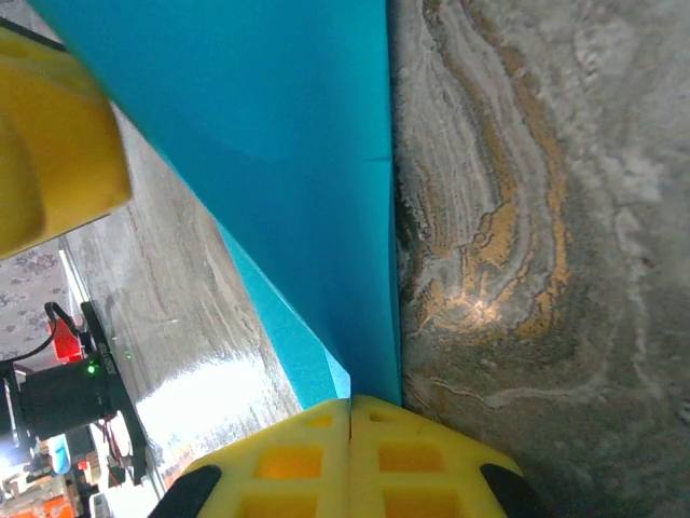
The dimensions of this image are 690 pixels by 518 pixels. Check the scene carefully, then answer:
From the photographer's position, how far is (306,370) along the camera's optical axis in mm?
110

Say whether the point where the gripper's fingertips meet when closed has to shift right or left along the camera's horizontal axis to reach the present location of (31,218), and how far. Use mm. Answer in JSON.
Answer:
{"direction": "left", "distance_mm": 41}

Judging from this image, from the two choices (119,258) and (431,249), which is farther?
(119,258)

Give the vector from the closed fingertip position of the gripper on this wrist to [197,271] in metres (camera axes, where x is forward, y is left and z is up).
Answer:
(0.076, 0.061, 0.031)

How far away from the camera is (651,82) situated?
0.150 ft

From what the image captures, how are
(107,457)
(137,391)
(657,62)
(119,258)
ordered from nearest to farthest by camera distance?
(657,62) < (119,258) < (137,391) < (107,457)

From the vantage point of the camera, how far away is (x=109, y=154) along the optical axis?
0.06m

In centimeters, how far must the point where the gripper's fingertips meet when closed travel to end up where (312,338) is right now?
2.2

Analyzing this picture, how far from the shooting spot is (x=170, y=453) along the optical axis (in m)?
0.27

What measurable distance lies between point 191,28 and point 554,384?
0.08 m

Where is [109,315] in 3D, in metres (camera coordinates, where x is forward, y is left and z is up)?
(0.370, 0.210, -0.050)

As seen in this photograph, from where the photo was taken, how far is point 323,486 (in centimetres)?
5.9

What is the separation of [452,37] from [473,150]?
1.7cm

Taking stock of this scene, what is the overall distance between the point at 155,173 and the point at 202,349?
0.270 ft

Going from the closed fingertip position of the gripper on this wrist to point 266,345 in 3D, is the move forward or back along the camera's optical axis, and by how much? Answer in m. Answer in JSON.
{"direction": "forward", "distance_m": 0.038}

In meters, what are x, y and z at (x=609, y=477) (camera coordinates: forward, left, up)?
(0.056, -0.036, -0.030)

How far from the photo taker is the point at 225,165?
0.265 feet

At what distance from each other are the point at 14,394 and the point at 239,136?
40.4 cm

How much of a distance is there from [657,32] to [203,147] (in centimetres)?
6.9

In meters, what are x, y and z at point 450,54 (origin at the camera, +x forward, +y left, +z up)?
(0.064, -0.016, 0.031)

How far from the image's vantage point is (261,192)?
0.08 meters

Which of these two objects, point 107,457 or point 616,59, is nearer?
point 616,59

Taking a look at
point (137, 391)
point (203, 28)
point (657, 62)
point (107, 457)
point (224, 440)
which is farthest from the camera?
point (107, 457)

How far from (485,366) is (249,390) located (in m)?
0.10

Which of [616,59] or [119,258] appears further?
[119,258]

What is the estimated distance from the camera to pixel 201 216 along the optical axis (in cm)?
15.6

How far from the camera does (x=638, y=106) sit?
47 millimetres
